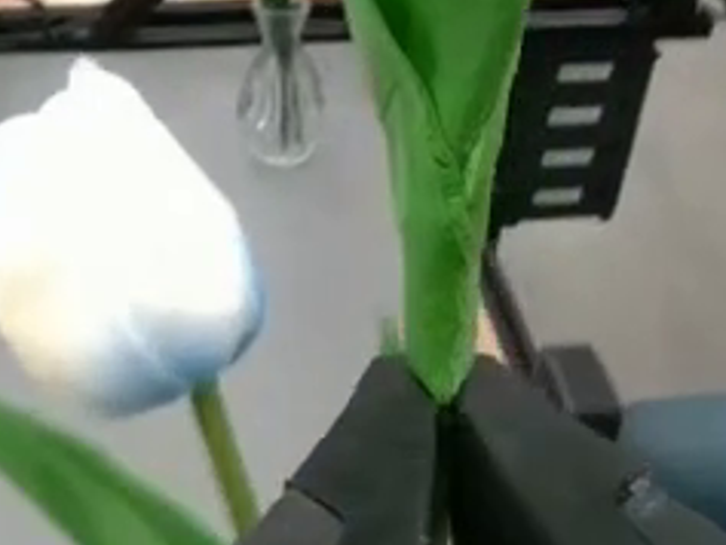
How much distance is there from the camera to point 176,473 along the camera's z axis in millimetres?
477

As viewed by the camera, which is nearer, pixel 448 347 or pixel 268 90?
pixel 448 347

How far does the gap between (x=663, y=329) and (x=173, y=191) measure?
1.942 meters

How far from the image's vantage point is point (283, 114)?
2.187ft

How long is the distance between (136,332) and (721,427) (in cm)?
45.0

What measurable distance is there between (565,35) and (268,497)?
0.531 m

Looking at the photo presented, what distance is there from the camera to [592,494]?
7.3 cm

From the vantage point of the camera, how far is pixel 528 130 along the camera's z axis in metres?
0.896

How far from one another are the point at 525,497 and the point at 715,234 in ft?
7.515

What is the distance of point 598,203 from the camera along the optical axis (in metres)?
0.963

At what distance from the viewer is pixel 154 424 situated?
1.639 ft

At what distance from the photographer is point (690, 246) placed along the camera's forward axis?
7.159 ft

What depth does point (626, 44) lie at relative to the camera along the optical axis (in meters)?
0.858

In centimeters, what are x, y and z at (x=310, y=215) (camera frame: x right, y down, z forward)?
(-3.4, -3.7, 63.9)

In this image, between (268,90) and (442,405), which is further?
(268,90)

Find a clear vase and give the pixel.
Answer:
(277, 93)

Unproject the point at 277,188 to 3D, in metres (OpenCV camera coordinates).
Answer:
(-0.058, -0.057, 0.661)

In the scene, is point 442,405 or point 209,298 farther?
point 209,298
